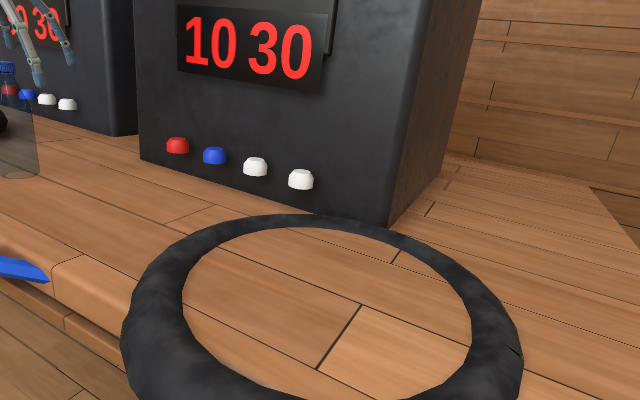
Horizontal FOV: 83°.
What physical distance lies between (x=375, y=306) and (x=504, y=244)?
1.155 ft

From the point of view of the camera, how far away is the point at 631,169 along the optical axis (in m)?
1.675

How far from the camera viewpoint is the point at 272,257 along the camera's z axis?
20.16 inches

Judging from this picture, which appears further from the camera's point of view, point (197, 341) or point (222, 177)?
point (222, 177)

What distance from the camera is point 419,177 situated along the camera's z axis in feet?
2.649

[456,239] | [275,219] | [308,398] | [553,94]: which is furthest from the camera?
[553,94]

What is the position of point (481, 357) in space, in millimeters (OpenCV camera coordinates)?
(160, 156, 362)

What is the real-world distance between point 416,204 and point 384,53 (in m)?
0.364

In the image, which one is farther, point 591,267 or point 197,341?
point 591,267

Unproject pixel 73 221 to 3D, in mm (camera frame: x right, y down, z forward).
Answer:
(-364, 32, 539)

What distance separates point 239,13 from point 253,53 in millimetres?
71

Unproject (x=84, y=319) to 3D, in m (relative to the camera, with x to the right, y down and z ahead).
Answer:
(-0.274, 0.139, 0.424)

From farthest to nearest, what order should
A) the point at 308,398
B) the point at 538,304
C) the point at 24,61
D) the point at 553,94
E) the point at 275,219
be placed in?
the point at 553,94 → the point at 24,61 → the point at 275,219 → the point at 538,304 → the point at 308,398

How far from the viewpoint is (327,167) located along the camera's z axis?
0.646 m

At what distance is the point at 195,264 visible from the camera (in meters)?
0.471

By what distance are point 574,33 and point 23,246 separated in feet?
6.856

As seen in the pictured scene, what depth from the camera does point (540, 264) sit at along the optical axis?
599 millimetres

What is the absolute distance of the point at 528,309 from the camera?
46.9cm

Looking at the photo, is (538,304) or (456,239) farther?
(456,239)

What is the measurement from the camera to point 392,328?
400mm

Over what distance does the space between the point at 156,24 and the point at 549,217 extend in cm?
95.2

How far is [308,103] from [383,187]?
0.194 m

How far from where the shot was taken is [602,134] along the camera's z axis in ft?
5.547
